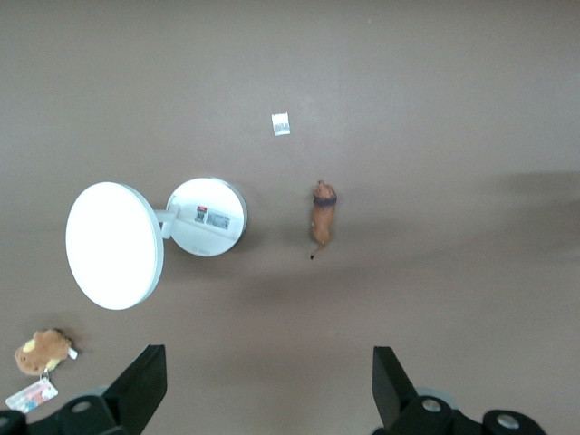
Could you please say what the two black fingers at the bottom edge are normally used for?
They are used for gripping and holding objects.
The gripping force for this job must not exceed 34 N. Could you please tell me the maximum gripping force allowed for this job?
The maximum gripping force allowed is 34 N.
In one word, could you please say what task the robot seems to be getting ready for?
Picking
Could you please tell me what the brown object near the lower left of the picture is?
A small plush toy with a tag
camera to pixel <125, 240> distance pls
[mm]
The depth is 308 mm.
